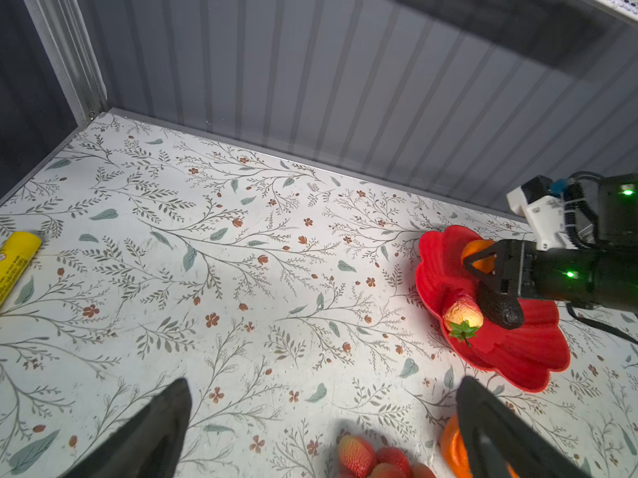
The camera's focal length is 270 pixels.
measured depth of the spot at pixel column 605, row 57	43.1 cm
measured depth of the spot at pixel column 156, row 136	49.0 cm
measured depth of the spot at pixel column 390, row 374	35.0 cm
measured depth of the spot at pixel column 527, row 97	48.2 cm
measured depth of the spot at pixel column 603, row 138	52.9 cm
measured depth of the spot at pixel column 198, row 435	26.6 cm
